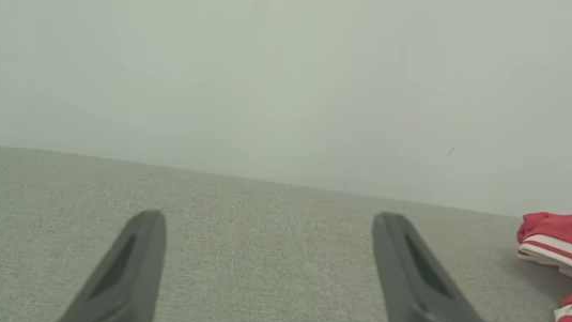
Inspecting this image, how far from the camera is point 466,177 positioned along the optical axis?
2.258 feet

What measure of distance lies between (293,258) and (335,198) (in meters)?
0.128

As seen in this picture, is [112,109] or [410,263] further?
[112,109]

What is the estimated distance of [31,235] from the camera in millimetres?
325

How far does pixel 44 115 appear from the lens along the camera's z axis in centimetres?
61.2

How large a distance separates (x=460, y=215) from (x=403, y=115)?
196mm

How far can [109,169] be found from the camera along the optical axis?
17.44 inches

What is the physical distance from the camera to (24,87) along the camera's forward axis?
0.598 metres

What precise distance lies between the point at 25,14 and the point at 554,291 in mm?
582

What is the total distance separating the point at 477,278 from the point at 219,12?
1.288ft

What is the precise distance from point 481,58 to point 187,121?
355 mm

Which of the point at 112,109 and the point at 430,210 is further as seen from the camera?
the point at 112,109

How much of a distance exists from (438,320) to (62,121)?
617 millimetres

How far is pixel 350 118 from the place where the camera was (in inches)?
25.42

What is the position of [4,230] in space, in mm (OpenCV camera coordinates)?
(-185, 45, 325)

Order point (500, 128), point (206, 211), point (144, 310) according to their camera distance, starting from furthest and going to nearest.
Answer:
point (500, 128), point (206, 211), point (144, 310)

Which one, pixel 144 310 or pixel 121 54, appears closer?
pixel 144 310

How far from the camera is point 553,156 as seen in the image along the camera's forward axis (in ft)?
2.252

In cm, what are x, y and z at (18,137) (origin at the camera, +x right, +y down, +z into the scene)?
(-32.8, -3.0, 61.8)

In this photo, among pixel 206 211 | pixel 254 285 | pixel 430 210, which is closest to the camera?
pixel 254 285

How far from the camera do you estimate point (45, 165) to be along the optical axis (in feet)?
1.423

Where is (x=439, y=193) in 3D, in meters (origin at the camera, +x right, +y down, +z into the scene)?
(0.202, 0.042, 0.691)

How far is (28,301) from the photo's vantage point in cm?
26.7
